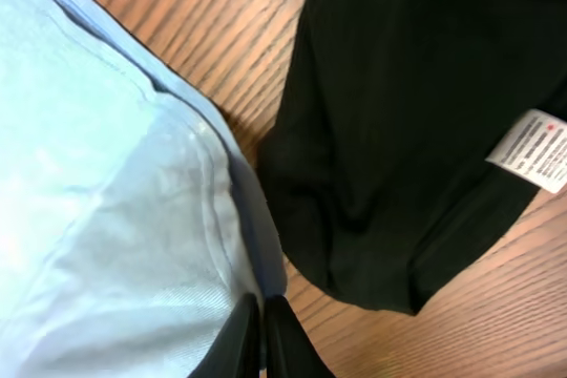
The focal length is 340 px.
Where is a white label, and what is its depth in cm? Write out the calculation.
Pixel: (544, 147)
Opposite edges: (529, 181), (560, 119)
Size in pixels = √((560 − 529)² + (181 − 119)²) = 69 px
Physical size ≈ 2.8 cm
Depth = focal length × physical size ÷ size in pixels = 340 × 2.8 ÷ 69 = 13.8 cm
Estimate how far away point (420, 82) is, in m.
0.133
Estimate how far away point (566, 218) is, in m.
0.169
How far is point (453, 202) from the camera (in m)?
0.156
